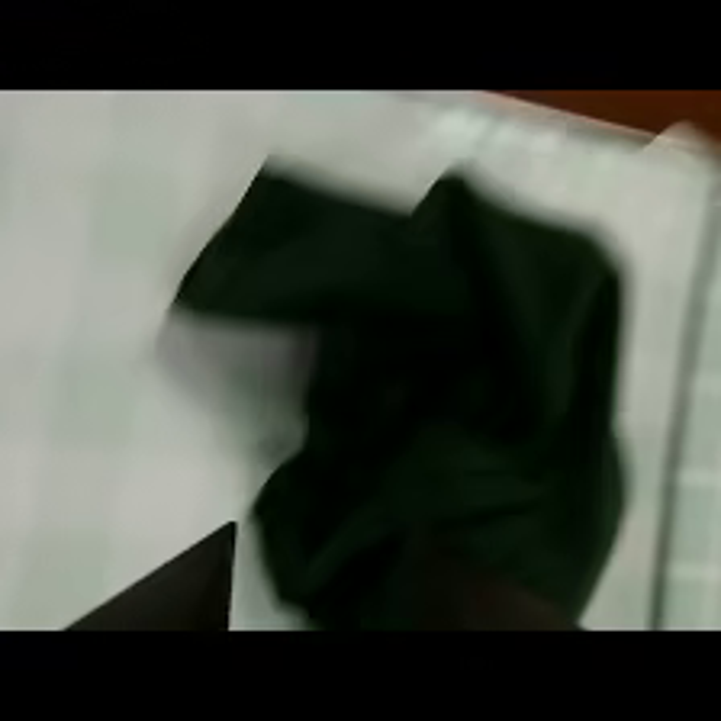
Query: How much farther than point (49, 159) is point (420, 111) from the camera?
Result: 5.7 cm
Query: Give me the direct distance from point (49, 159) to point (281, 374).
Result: 16.0 cm
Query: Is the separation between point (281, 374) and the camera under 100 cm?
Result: yep
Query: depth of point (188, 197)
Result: 38.6 cm
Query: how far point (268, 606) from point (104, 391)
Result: 13.9 cm
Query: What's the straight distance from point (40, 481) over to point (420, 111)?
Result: 29.3 cm
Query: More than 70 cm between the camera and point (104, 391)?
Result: nope
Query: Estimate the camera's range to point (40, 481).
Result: 36.6 cm
